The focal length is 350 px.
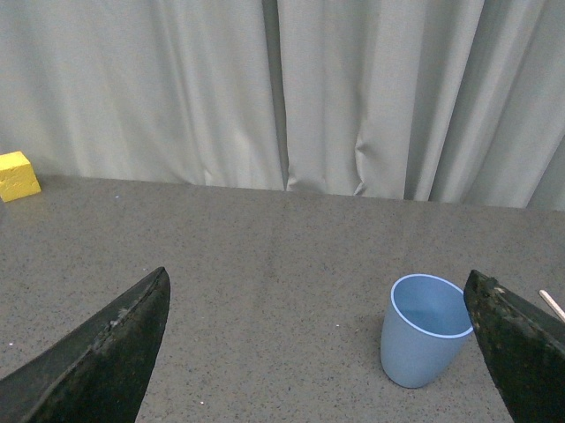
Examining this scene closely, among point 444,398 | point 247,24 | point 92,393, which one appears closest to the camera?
point 92,393

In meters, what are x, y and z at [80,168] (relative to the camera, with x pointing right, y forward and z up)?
(-0.398, 0.691, 0.095)

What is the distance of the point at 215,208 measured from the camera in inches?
25.30

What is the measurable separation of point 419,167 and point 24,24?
27.64 inches

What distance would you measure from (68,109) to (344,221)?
52.8 centimetres

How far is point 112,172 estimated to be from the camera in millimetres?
694

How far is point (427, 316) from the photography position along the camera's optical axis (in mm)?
369

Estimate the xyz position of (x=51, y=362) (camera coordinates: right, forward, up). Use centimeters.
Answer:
(-4.2, 6.3, -2.6)

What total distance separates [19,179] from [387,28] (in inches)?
25.91

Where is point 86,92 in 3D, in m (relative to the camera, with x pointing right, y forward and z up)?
(-0.335, 0.597, 0.213)

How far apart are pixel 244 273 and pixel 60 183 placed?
1.462ft

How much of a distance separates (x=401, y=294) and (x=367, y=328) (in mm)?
88

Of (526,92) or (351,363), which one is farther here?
(526,92)

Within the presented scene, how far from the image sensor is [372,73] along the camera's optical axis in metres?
0.559

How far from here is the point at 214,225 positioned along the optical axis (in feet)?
1.953

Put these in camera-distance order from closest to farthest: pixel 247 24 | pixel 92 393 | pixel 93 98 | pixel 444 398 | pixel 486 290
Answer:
pixel 92 393 → pixel 486 290 → pixel 444 398 → pixel 247 24 → pixel 93 98

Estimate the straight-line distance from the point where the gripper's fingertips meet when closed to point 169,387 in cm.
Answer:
32.0

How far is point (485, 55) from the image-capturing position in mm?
563

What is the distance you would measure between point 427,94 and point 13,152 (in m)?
0.766

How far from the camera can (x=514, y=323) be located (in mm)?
78

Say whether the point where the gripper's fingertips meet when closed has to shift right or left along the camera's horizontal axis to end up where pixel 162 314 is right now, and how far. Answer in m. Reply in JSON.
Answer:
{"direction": "left", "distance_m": 0.040}

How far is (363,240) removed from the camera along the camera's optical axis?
1.917 feet

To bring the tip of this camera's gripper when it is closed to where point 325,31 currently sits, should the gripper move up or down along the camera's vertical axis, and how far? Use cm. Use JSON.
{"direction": "up", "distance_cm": 30.8}

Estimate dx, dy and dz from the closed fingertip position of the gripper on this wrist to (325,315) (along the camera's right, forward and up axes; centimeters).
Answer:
(4.5, 33.8, -10.3)

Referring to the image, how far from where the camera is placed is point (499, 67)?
55.9 centimetres

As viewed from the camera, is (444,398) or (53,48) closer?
(444,398)
